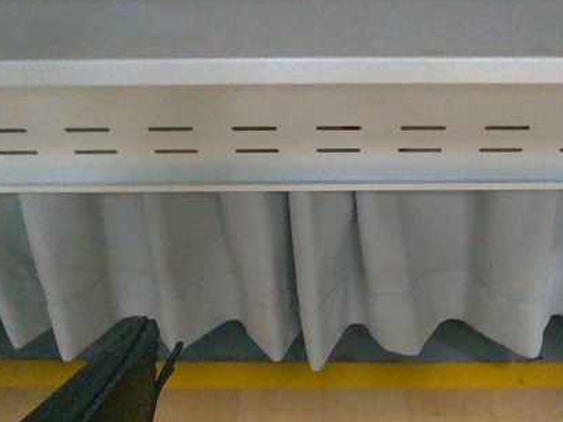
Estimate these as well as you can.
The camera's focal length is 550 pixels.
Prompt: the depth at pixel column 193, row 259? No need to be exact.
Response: Roughly 0.77 meters

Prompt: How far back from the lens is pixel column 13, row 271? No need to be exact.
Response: Roughly 0.77 meters

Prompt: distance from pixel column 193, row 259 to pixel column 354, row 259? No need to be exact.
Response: Roughly 0.22 meters

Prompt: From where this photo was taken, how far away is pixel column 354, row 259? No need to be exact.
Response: Roughly 0.74 meters

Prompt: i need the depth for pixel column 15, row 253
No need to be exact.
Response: Roughly 0.77 meters

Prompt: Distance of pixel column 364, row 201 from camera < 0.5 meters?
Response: No

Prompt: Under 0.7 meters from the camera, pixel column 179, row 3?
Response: Yes

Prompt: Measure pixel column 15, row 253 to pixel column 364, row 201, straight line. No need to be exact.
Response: Roughly 0.48 meters

